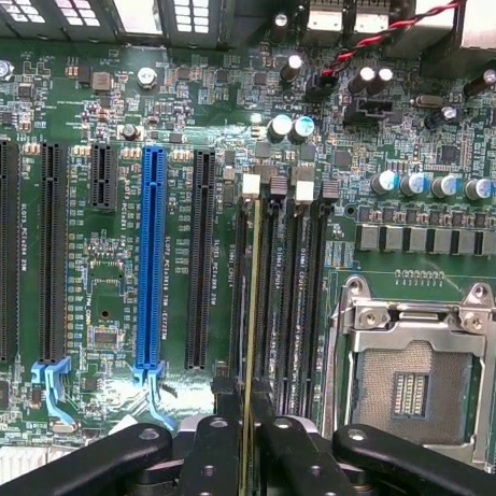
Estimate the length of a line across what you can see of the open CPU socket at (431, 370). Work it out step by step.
Real size ≈ 7.5 cm
Edge pixels: (328, 361), (493, 376)
Size in the image = sqrt((493 - 328)^2 + (376 - 361)^2) = 166 px
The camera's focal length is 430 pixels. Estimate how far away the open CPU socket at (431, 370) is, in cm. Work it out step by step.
Depth = focal length * real size / size in the image = 430 * 7.5 / 166 = 19.4 cm
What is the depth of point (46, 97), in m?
0.17
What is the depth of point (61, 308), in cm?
17.8
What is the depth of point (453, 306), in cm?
18.3
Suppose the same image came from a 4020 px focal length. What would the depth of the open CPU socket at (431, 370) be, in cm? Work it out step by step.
Depth = focal length * real size / size in the image = 4020 * 7.5 / 166 = 181.6 cm
